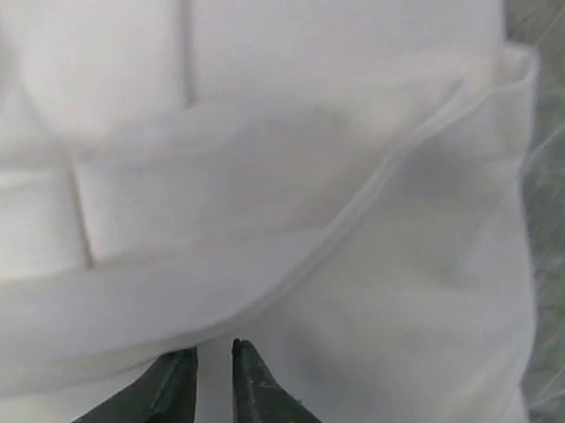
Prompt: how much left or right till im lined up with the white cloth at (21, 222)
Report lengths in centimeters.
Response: left 5.3

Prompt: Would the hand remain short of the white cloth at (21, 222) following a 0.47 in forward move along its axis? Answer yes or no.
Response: Yes

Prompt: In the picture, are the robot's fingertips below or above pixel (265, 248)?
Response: Below

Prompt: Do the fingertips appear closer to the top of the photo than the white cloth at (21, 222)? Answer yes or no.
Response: No

